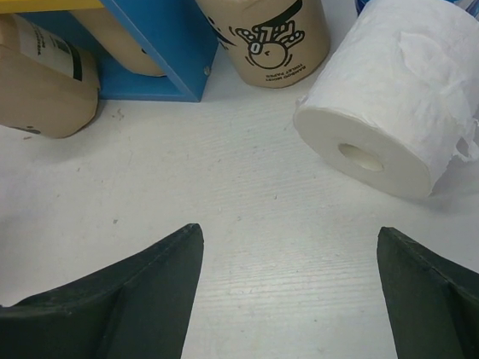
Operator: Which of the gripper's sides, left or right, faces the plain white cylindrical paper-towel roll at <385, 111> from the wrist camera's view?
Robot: right
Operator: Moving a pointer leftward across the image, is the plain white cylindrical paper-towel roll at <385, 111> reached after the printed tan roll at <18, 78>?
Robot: no
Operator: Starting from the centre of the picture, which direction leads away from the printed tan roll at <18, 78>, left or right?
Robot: right
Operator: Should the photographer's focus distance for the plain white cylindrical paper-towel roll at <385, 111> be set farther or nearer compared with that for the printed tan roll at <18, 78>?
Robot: nearer
